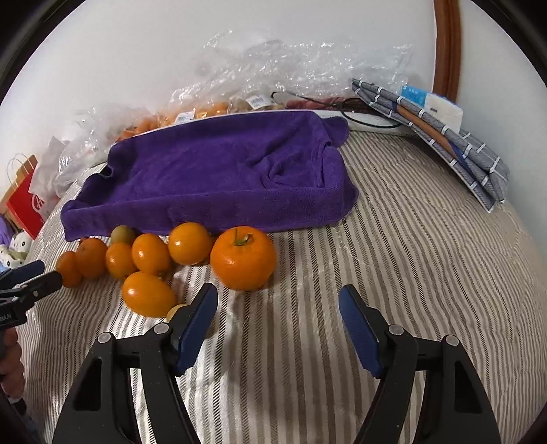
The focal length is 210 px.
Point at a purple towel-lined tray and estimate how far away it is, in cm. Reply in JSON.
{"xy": [218, 170], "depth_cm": 23.4}
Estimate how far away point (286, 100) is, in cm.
36.3
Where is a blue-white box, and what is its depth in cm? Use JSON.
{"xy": [430, 106], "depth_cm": 24.2}
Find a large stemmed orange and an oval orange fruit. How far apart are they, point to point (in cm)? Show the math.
Large stemmed orange: at (243, 257), depth ≈ 12.2 cm
Oval orange fruit: at (148, 293), depth ≈ 11.6 cm
Offset across the image ≈ 7.0 cm
Depth offset = 12.2 − 11.6 = 0.6 cm
Distance = √(offset across the image² + depth offset²) = √(7.0² + 0.6²) = 7.0 cm
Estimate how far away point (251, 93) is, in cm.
34.1
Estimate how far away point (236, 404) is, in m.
0.088
